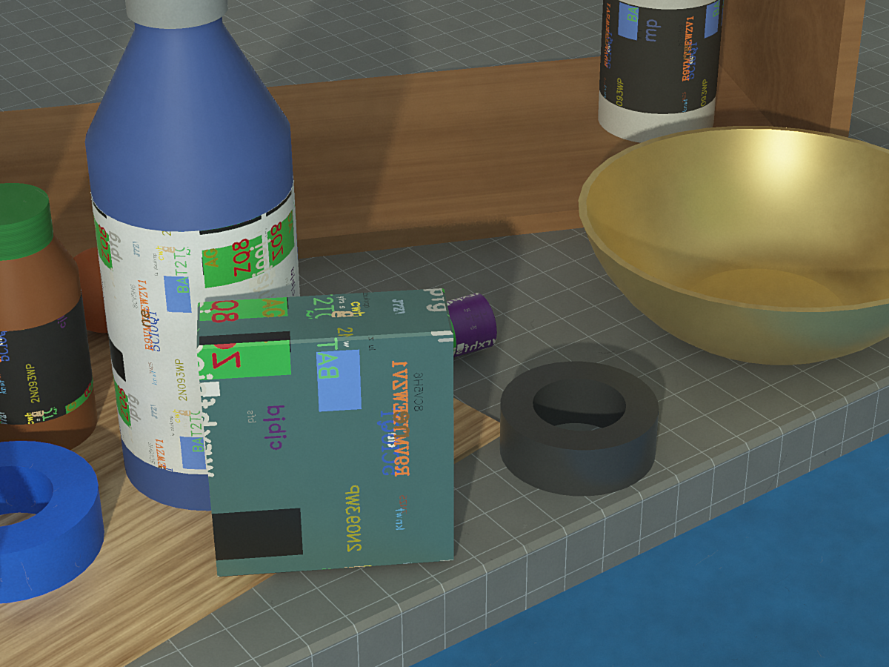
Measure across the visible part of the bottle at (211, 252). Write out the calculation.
Physical size ≈ 6.1 cm
Edge pixels: (99, 259), (296, 247)
Apparent size = √((296 − 99)² + (259 − 247)²) = 197 px
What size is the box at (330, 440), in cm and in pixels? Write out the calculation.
Physical size ≈ 8.9 cm
Edge pixels: (322, 295), (337, 568)
Apparent size = √((337 − 322)² + (568 − 295)²) = 273 px
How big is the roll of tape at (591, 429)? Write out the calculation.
Physical size ≈ 5.3 cm
Edge pixels: (500, 429), (656, 429)
Apparent size = 656 − 500 = 156 px
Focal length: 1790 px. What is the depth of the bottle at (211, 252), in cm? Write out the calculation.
Distance from the camera = focal length × physical size / apparent size = 1790 × 6.1 / 197 = 55.4 cm
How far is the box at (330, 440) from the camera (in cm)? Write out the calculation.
Distance from the camera = focal length × physical size / apparent size = 1790 × 8.9 / 273 = 58.4 cm
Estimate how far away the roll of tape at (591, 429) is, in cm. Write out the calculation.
Distance from the camera = focal length × physical size / apparent size = 1790 × 5.3 / 156 = 60.8 cm
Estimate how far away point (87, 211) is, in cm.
75.6
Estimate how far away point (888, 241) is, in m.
0.708
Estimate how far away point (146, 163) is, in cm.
52.7
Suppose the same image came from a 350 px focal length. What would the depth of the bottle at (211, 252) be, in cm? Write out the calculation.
Distance from the camera = focal length × physical size / apparent size = 350 × 6.1 / 197 = 10.8 cm
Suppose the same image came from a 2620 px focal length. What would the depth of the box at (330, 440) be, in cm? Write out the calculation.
Distance from the camera = focal length × physical size / apparent size = 2620 × 8.9 / 273 = 85.4 cm
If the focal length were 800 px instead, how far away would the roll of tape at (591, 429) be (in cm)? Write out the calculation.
Distance from the camera = focal length × physical size / apparent size = 800 × 5.3 / 156 = 27.2 cm
